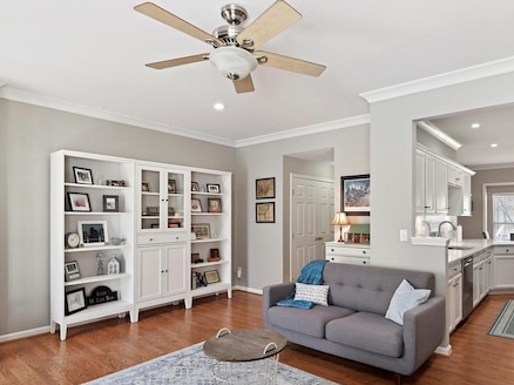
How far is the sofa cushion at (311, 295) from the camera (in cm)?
365.8
